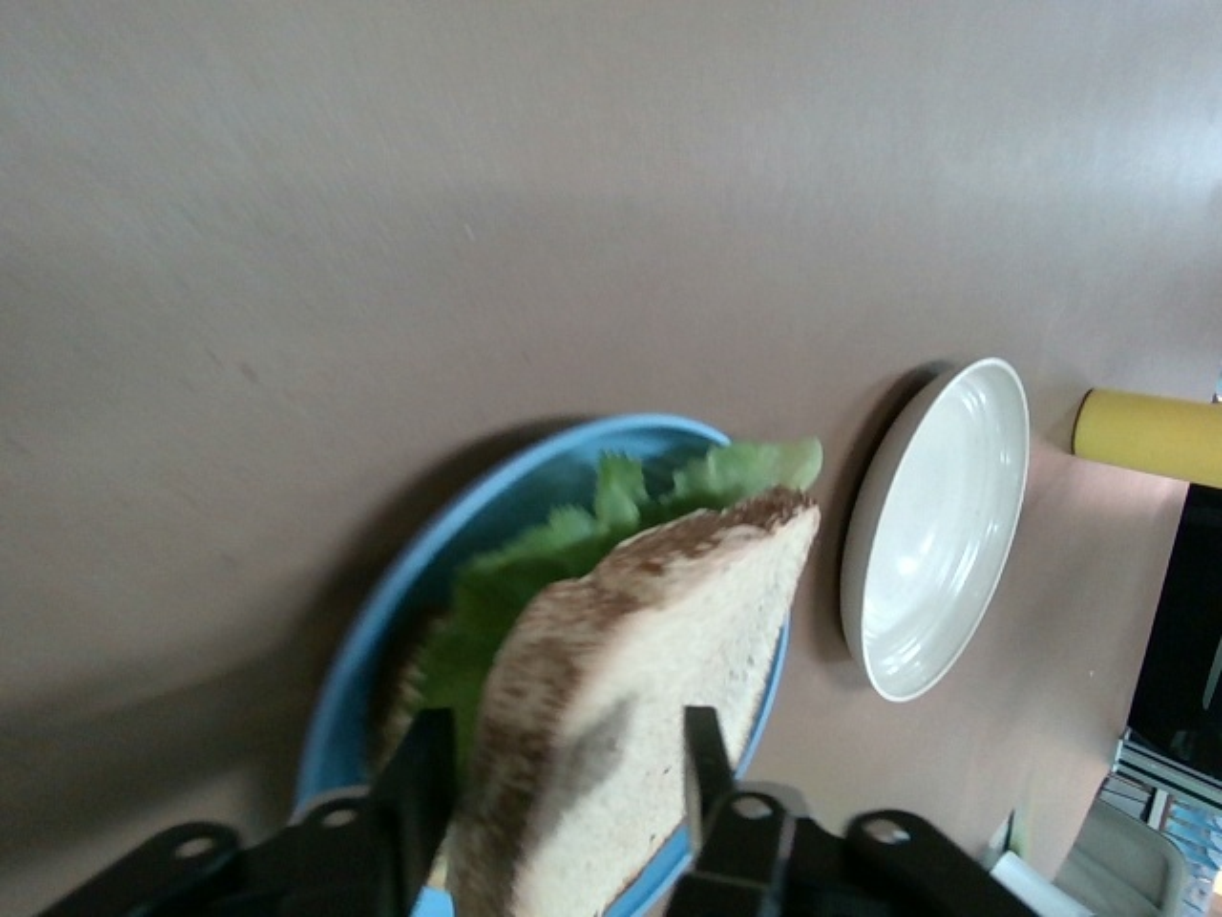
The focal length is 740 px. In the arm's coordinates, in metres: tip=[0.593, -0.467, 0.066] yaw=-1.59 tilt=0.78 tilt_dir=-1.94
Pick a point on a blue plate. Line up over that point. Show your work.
Blue plate: pixel (548, 476)
Spot straight below the gripper: (570, 746)
Offset right in the image ≈ 0.043 m, after correcting for the viewing angle (in raw pixels, the point is left of the landing spot)
Offset up in the image ≈ 0.038 m
Image right, in the arm's axes = (cos(yaw), sin(yaw)) = (cos(-1.59), sin(-1.59)) = (-0.019, -1.000)
Image up, in the arm's axes = (-sin(yaw), cos(yaw)) = (1.000, -0.019)
Move = offset right * image right + offset up * image up = 0.043 * (-0.019, -1.000) + 0.038 * (1.000, -0.019) = (0.037, -0.044) m
New position = tip + move = (0.593, -0.467) + (0.037, -0.044) = (0.630, -0.511) m
Length of the move = sqrt(0.037^2 + (-0.044)^2) = 0.057 m
Lined up before moving (within 0.02 m)? 0.057 >= 0.02, so no
